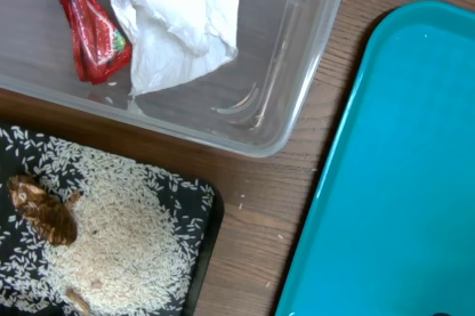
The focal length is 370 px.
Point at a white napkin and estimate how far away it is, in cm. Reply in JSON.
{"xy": [176, 22], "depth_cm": 26.4}
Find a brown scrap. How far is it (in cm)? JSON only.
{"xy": [47, 216], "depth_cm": 30.4}
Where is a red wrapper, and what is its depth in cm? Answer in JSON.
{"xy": [103, 48], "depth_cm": 27.6}
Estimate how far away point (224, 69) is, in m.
0.304
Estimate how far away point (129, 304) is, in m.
0.345
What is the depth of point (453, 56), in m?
0.309
